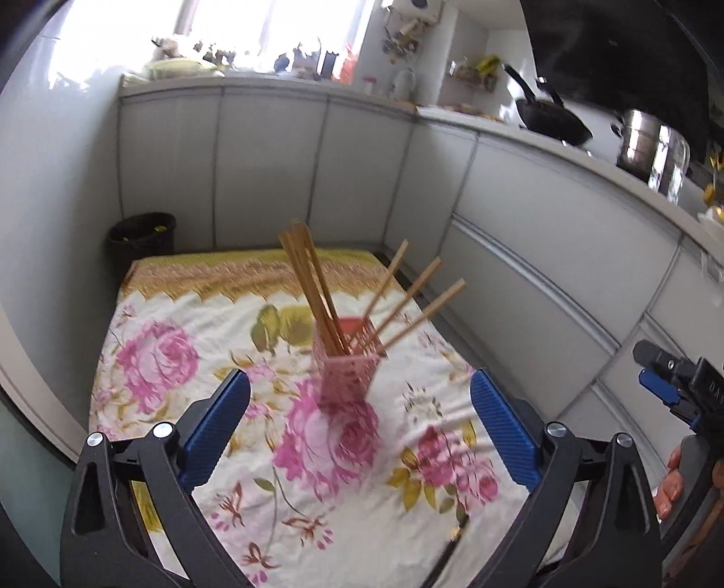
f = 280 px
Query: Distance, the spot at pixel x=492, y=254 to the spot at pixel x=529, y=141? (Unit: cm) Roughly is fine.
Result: approx. 39 cm
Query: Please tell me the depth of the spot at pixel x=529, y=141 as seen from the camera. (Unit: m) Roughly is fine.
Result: approx. 0.60 m
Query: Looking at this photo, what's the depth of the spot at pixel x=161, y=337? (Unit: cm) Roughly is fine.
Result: approx. 36 cm
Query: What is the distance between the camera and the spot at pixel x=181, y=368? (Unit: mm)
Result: approx. 334 mm
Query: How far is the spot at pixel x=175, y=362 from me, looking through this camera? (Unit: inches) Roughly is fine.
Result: approx. 13 in
